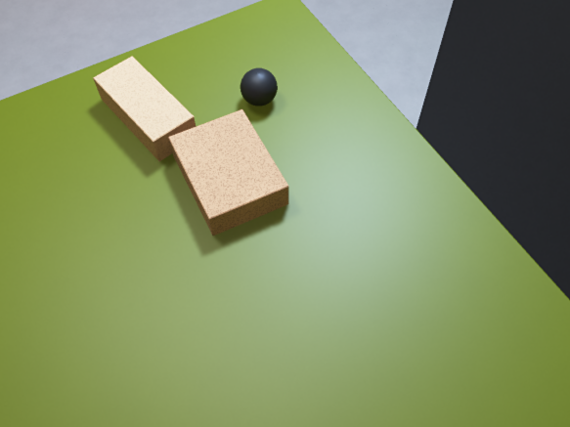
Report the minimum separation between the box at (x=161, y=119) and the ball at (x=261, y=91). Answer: Around 6.2 cm.
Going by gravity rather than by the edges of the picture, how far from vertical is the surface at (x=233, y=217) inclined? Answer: Around 0 deg.
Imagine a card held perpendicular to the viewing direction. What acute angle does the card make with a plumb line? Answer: Around 58 deg.
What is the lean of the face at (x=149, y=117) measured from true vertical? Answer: Around 90 deg.
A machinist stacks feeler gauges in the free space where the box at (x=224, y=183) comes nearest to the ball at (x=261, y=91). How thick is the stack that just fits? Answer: Around 2.4 cm.
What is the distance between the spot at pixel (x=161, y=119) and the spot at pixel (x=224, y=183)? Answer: Around 10.1 cm.
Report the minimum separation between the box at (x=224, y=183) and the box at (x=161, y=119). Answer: Around 0.4 cm.
